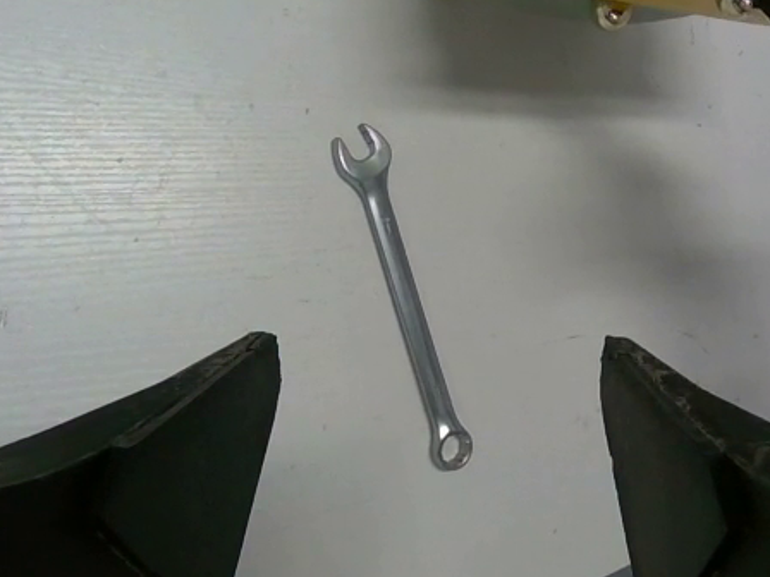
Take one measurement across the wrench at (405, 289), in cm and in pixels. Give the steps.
Real span: about 17.4 cm
Endpoints: (363, 158), (463, 465)
Apparent span = sqrt((463 - 363)^2 + (465 - 158)^2) = 323 px
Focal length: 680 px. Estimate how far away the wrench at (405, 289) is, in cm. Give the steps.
Depth = focal length * real span / apparent span = 680 * 17.4 / 323 = 36.6 cm
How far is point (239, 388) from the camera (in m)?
0.124
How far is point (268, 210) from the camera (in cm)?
32.2
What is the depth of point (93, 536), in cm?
7.7
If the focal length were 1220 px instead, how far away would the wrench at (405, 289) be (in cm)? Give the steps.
Depth = focal length * real span / apparent span = 1220 * 17.4 / 323 = 65.7 cm
